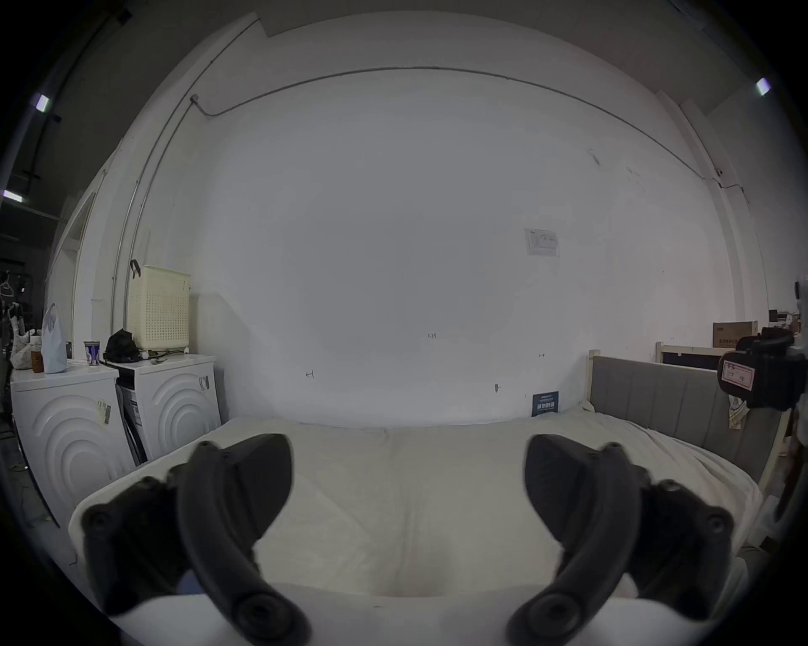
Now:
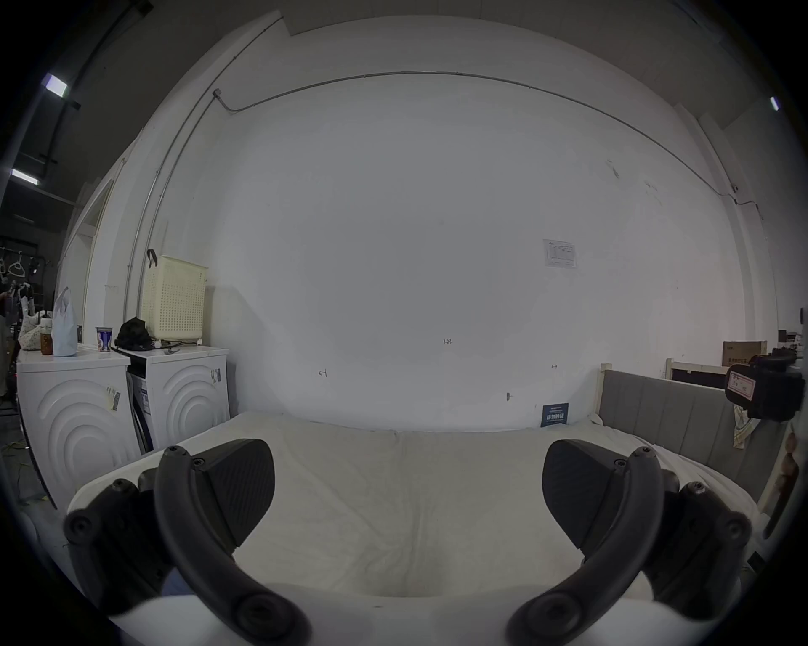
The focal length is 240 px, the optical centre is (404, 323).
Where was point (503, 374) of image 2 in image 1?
[491, 365]
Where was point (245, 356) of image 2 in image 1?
[232, 362]
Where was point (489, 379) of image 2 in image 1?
[476, 371]
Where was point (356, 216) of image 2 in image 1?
[335, 215]
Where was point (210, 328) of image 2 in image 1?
[196, 335]
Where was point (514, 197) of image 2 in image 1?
[494, 189]
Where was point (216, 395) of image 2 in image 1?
[205, 402]
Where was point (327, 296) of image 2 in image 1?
[309, 297]
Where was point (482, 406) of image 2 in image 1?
[471, 399]
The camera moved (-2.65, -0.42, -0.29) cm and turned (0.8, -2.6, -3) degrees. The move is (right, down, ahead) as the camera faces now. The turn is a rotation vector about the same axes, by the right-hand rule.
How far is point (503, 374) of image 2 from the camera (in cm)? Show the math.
Match in image 1: (491, 365)
Lens distortion: small
Corrected for the turn = (491, 365) rotated by (-0.8, 2.6, 3) degrees = (501, 374)
Shift in x = 501 - 503 = -2 px, too small to triangulate
Depth by eye ~ 115.8 cm
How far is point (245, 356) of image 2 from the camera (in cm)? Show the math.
Match in image 1: (232, 362)
Lens distortion: too large to triangulate
Depth by eye ~ 126.0 cm
